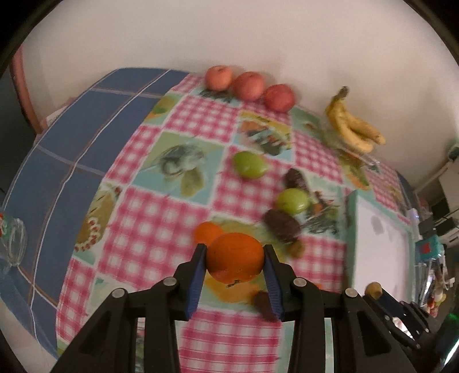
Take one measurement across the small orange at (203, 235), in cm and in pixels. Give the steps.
Real size ≈ 3.4 cm
Edges: (194, 244), (216, 224)
Apparent size = √((216 − 194)² + (244 − 224)²) = 30 px
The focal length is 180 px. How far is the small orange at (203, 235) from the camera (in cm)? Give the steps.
Distance from the camera = focal length × real size ÷ apparent size = 180 × 3.4 ÷ 30 = 20.4 cm
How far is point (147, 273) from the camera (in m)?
0.18
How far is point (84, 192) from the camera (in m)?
0.19
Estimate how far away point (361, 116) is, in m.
0.39
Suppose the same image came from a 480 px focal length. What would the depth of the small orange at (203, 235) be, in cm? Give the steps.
Distance from the camera = focal length × real size ÷ apparent size = 480 × 3.4 ÷ 30 = 54.4 cm
